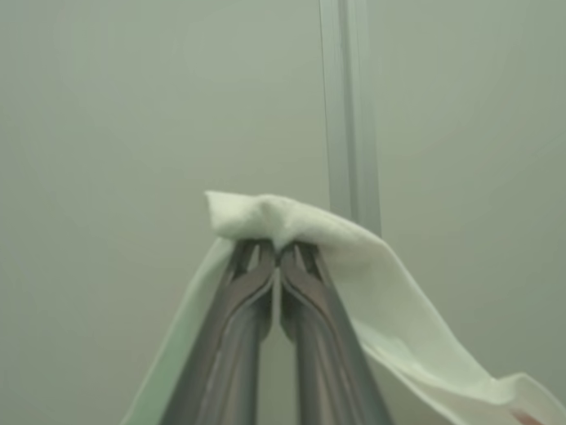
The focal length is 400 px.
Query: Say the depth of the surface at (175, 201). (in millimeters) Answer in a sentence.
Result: From where the picture was taken, the surface at (175, 201) is about 425mm away.
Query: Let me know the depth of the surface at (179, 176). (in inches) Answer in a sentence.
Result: The depth of the surface at (179, 176) is 16.8in.
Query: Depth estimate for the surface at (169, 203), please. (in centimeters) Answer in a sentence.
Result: The distance from the camera to the surface at (169, 203) is 42.2cm.
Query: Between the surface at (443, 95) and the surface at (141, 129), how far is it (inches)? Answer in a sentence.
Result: A string stretched from the surface at (141, 129) to the surface at (443, 95) would measure 15.8in.
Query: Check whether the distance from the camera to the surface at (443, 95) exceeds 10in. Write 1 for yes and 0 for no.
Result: 1
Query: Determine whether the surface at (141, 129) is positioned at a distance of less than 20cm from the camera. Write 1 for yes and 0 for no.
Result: 0
